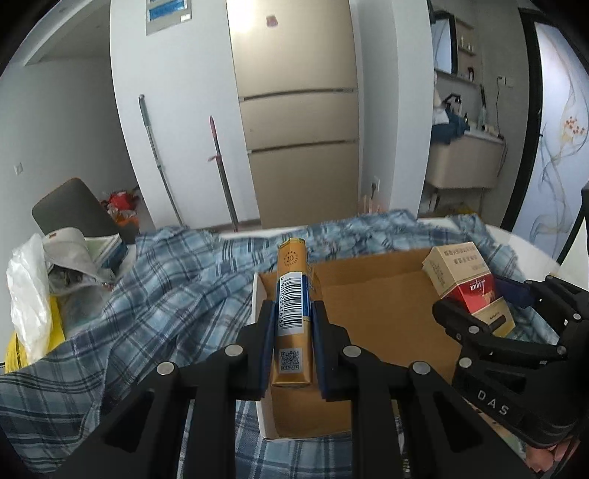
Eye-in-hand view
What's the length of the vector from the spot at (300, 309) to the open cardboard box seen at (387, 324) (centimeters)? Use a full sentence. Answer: The 3D distance between the spot at (300, 309) and the open cardboard box seen at (387, 324) comes to 17.5 centimeters.
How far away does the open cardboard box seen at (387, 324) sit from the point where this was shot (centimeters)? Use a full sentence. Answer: The open cardboard box seen at (387, 324) appears at a camera distance of 23.1 centimeters.
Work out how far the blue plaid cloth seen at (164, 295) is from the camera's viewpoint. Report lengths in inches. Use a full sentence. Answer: Measured from the camera, the blue plaid cloth seen at (164, 295) is 10.4 inches away.
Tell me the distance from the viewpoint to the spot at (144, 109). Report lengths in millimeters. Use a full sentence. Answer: From the viewpoint of this photo, the spot at (144, 109) is 1092 millimeters away.
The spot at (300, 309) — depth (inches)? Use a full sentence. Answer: From where the picture was taken, the spot at (300, 309) is about 4.1 inches away.
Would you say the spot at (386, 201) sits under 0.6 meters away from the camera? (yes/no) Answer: No
